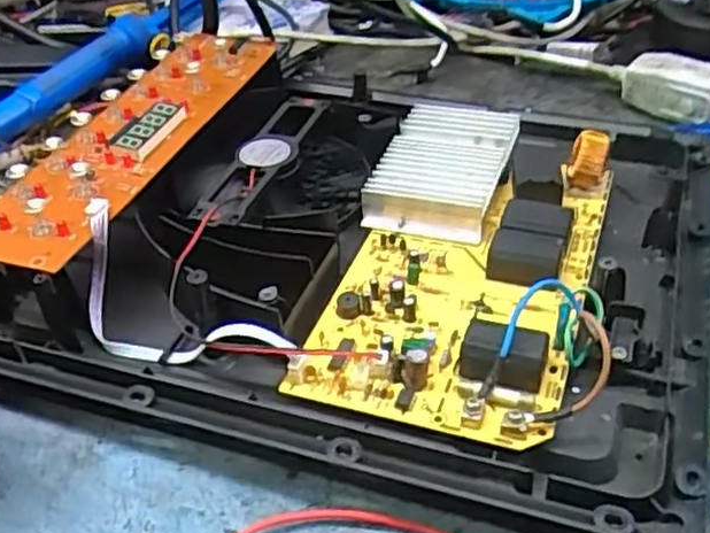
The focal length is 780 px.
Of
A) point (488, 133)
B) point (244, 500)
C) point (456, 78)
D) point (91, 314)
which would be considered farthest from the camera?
point (456, 78)

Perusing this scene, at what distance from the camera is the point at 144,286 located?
0.432 meters

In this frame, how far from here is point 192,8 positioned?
664mm

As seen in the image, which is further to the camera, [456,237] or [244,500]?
[456,237]

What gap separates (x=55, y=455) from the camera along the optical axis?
368 millimetres

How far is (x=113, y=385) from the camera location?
1.213ft

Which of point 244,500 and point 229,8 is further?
point 229,8

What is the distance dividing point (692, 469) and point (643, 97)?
0.329 metres

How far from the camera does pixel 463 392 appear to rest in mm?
343

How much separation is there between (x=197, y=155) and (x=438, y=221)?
155 millimetres

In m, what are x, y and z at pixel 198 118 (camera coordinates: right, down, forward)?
(-0.097, -0.091, 0.482)

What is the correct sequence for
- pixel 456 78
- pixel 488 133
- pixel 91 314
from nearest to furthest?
pixel 91 314
pixel 488 133
pixel 456 78

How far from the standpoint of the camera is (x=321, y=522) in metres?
0.331

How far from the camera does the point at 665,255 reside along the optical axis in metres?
0.419

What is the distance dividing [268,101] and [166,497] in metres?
0.275

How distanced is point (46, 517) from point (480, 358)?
20.1 centimetres

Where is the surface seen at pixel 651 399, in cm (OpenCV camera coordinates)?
(13.0, 5.8, 34.3)

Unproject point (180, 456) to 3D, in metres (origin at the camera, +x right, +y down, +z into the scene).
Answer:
(-0.080, 0.088, 0.363)

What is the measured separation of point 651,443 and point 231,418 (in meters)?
0.185

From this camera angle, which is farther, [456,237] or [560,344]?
[456,237]

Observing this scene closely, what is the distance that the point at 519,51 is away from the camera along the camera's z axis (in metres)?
0.631

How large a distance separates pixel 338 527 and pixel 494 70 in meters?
0.429

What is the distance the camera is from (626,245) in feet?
1.423
